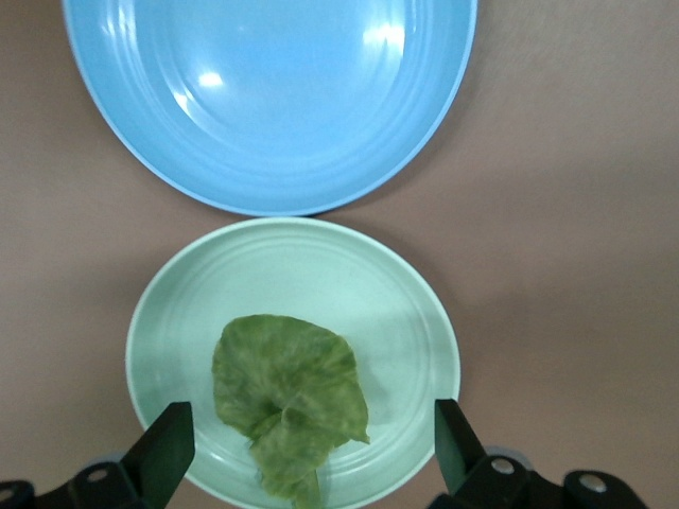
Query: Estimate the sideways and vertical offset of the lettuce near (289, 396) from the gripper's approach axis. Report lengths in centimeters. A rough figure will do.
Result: 2 centimeters left and 3 centimeters down
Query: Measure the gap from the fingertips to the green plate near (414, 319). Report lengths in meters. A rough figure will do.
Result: 0.10 meters
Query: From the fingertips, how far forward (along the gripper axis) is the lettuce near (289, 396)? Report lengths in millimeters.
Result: 77 millimeters
